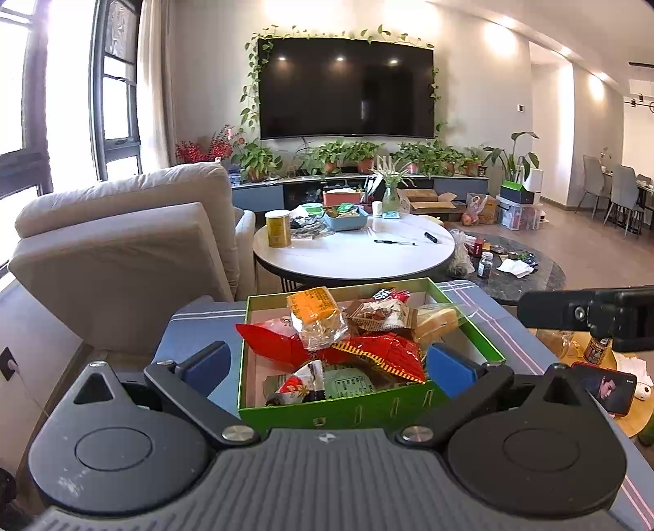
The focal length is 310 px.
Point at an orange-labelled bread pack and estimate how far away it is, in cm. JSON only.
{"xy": [314, 314], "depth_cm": 28.3}
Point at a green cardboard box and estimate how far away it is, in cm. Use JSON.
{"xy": [339, 412], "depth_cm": 26.1}
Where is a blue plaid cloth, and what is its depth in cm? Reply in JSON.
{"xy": [196, 326], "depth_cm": 46.8}
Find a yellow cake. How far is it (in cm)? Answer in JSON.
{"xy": [435, 322], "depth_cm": 33.3}
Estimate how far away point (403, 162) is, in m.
2.604
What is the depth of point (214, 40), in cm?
189.2
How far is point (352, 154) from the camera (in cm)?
243.6
